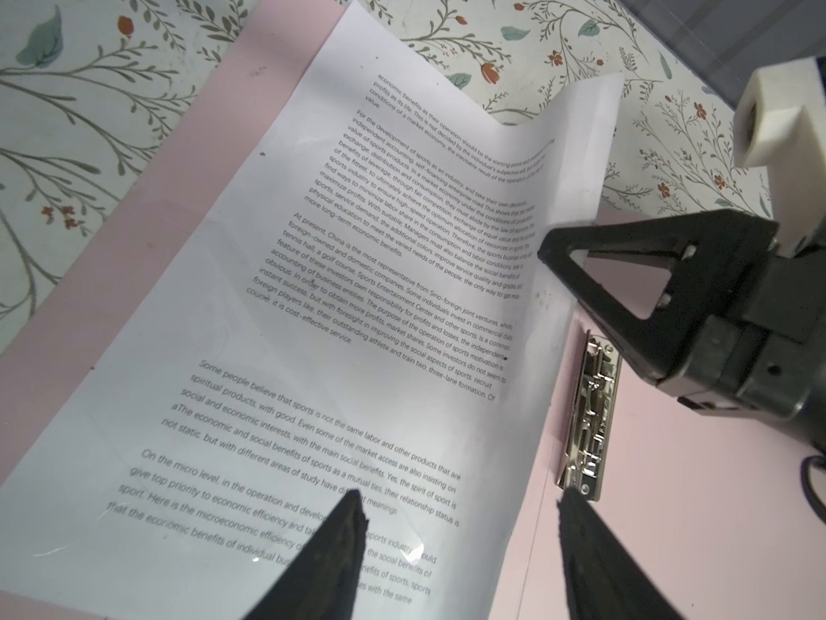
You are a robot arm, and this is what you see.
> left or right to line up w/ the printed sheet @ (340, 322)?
Pretty sure it's left.
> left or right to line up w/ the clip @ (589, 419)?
Pretty sure it's right.
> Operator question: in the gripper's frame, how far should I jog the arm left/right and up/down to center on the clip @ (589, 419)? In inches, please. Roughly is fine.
It's 3in right and 3in down in the gripper's frame.
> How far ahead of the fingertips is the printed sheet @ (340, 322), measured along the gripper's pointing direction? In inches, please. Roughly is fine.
The printed sheet @ (340, 322): 4in.
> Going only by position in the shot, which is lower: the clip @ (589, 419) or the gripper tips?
In the shot, the gripper tips appear lower than the clip @ (589, 419).
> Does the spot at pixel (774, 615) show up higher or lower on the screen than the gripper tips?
In the picture, the spot at pixel (774, 615) appears lower than the gripper tips.
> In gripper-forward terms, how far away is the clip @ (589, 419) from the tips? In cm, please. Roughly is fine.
11cm in the pointing direction.
